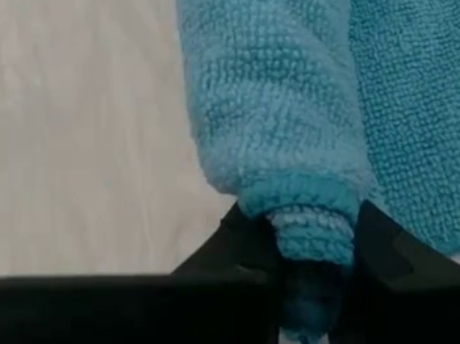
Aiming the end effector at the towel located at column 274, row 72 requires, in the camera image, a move up.
